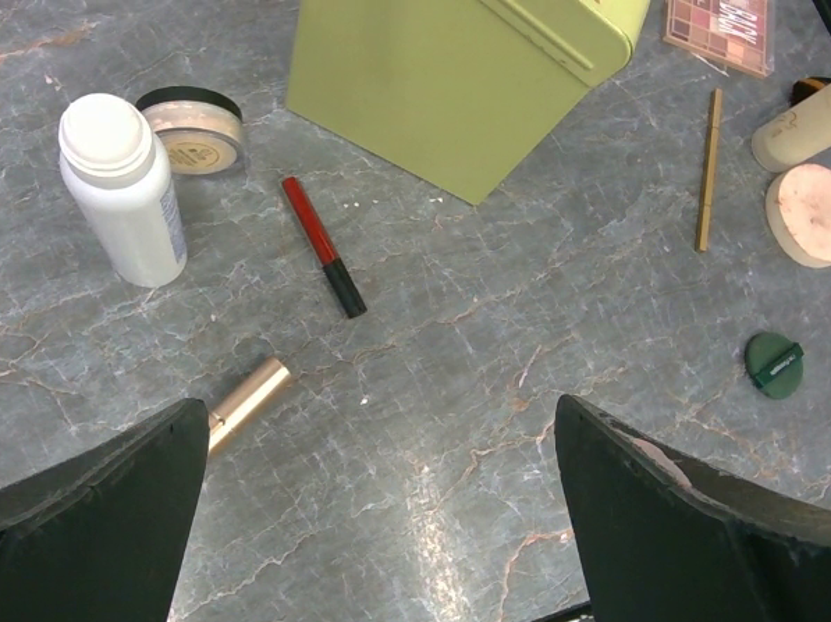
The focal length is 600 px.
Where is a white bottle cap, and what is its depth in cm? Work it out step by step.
Pixel: (105, 132)
Opposite edges: (74, 167), (134, 107)
Span in the image = √((134 - 74)² + (167 - 107)²) = 85 px
Physical span ≈ 3.2 cm
Depth = focal length × physical span / span in the image = 600 × 3.2 / 85 = 22.6 cm
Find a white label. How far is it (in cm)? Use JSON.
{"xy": [170, 194], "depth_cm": 27.4}
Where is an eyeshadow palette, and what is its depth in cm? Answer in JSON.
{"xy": [718, 28], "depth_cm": 52.0}
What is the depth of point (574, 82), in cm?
29.3
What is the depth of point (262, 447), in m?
0.362
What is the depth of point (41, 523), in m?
0.076
